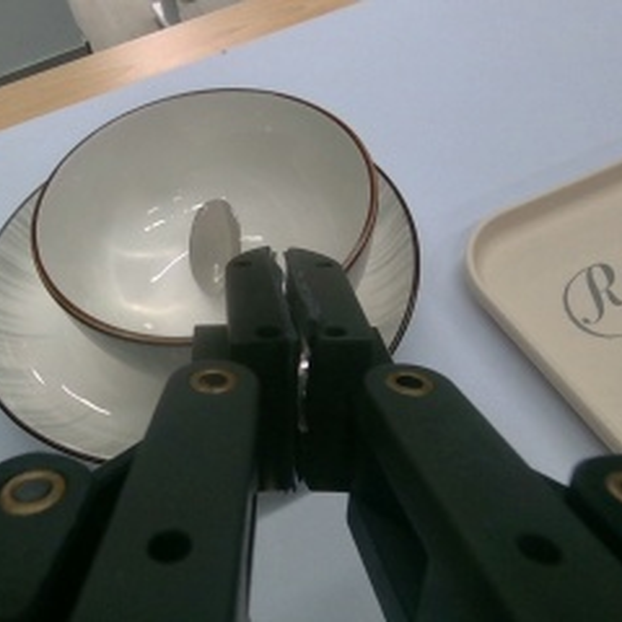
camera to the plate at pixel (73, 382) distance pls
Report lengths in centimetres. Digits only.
22
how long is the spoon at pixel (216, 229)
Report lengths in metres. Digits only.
0.04
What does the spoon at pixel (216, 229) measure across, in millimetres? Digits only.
19
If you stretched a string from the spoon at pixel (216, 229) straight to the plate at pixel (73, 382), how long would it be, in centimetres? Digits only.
8
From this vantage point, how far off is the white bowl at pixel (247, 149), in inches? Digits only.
9
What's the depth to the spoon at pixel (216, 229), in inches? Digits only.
9
